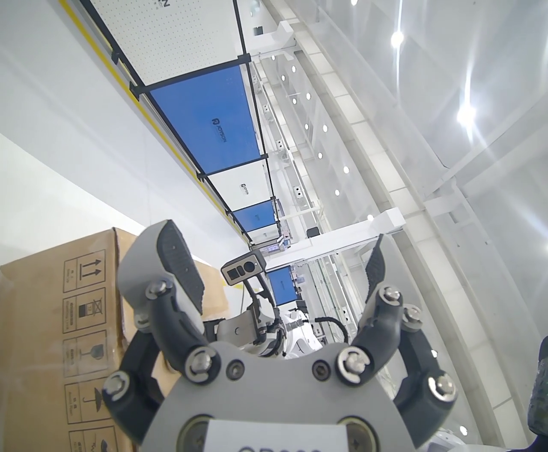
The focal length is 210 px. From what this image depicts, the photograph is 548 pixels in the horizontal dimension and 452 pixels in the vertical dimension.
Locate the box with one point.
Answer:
[51,342]

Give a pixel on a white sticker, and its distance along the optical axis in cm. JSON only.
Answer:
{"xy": [275, 437], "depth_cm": 4.3}

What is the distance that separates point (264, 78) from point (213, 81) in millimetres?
6164

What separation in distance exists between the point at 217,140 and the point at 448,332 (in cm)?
663.9

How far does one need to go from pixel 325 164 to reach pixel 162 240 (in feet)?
25.273

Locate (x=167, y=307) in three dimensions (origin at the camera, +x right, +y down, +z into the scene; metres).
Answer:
(-0.040, 0.029, 0.072)

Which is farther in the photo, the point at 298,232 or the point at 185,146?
the point at 298,232

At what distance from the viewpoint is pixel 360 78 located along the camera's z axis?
526.9cm

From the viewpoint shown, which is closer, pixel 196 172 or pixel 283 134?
pixel 196 172

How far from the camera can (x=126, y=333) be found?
169 mm

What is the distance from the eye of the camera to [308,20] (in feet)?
19.385

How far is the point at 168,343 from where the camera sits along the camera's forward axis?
65 mm

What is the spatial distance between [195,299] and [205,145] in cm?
301.3

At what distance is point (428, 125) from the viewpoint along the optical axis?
422.8 cm

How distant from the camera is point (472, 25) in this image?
277.5 cm

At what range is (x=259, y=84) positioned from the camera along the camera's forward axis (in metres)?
6.794

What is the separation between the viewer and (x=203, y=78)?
197.7 cm

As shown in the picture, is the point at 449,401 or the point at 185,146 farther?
the point at 185,146

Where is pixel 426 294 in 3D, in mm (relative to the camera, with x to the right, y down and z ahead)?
(3877, 1796, 5214)
